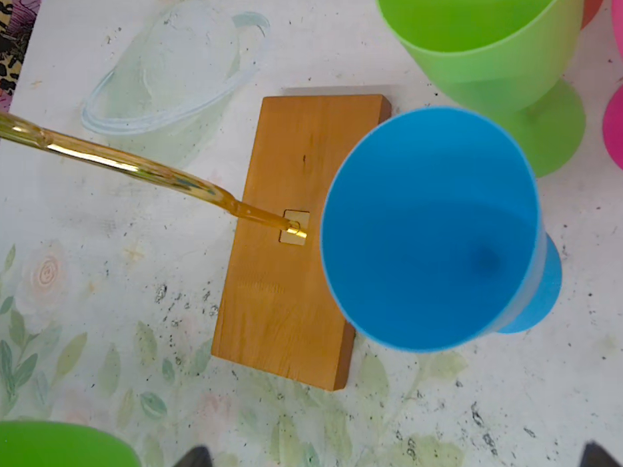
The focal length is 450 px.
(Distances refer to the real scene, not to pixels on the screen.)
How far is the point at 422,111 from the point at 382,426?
234mm

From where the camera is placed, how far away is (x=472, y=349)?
29.3 centimetres

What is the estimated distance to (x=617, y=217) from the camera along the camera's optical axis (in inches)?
9.97

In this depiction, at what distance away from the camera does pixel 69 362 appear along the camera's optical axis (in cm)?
52.4

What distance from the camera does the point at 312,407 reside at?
0.36 metres

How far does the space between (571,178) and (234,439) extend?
0.32m

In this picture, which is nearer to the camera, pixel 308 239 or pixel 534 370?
pixel 534 370

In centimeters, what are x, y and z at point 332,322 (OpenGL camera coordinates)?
(1.8, -6.1, -33.4)

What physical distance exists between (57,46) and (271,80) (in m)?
0.38

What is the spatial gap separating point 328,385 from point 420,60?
227 millimetres

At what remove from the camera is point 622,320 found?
9.61 inches

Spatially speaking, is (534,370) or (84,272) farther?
(84,272)

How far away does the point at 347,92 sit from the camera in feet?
1.26

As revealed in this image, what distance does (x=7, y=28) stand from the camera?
0.74 metres

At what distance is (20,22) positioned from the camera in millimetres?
748

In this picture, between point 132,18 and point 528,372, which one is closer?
point 528,372

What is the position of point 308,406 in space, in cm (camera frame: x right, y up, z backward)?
(0.2, -12.5, -35.8)
